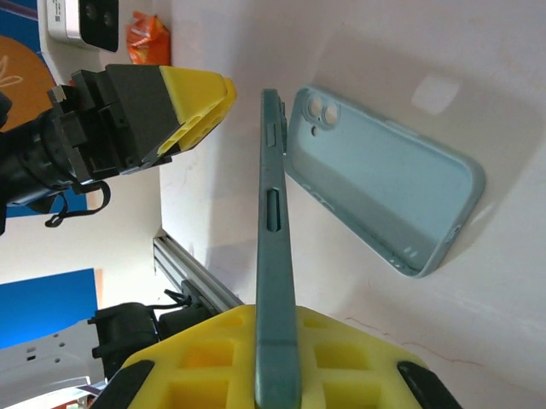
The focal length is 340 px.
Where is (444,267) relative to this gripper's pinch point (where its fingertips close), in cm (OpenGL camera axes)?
(9.2, 0.0, -8.5)

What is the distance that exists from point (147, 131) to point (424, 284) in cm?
18.5

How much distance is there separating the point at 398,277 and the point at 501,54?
0.128 meters

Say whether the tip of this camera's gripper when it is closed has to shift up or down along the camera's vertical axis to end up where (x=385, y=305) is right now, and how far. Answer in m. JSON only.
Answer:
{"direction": "down", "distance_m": 0.032}

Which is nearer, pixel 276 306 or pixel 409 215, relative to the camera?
pixel 276 306

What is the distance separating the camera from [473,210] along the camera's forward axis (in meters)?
0.164

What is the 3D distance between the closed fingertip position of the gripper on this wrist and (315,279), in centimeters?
18.5

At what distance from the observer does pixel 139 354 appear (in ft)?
0.223

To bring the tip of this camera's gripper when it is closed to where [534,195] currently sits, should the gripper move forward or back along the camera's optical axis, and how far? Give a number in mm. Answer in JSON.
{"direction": "forward", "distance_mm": 48}

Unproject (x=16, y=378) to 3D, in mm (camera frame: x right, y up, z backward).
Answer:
(-268, -184, -350)

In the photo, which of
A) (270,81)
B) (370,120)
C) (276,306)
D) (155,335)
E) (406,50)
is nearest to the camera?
(276,306)

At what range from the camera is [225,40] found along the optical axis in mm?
368

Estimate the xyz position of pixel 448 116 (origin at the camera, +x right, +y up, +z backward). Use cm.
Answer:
(9.0, 4.5, -16.9)

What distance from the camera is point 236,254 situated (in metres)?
0.395

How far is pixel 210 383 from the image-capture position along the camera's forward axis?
59 millimetres

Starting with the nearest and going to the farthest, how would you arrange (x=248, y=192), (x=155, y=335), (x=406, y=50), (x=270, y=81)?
(x=406, y=50), (x=270, y=81), (x=248, y=192), (x=155, y=335)

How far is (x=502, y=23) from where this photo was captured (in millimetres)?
145

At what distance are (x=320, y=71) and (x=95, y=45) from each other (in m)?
0.156

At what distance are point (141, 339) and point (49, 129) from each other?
0.919ft

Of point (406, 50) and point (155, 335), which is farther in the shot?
point (155, 335)

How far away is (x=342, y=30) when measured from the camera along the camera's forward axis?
22.3 centimetres

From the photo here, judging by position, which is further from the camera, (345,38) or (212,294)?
(212,294)

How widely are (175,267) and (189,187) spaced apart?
195mm

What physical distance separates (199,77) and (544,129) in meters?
0.177

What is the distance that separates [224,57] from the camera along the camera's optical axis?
1.226ft

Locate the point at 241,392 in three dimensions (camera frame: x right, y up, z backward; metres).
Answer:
(-0.005, -0.033, -0.059)

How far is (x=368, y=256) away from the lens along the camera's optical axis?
224 mm
